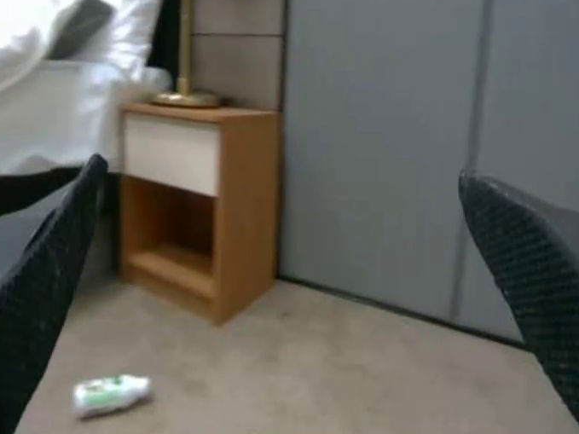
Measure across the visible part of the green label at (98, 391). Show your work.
True size ≈ 6.5 cm
Endpoints: (83, 394), (119, 389)
Size in pixels = √((119 - 83)² + (394 - 389)²) = 36 px
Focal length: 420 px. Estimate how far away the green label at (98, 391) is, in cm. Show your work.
Distance from the camera = focal length × true size / size in pixels = 420 × 6.5 / 36 = 75.8 cm
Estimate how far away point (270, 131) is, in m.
1.234
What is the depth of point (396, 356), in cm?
101.9
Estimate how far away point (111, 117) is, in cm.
117.9
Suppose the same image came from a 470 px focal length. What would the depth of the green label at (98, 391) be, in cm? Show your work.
Distance from the camera = focal length × true size / size in pixels = 470 × 6.5 / 36 = 84.9 cm
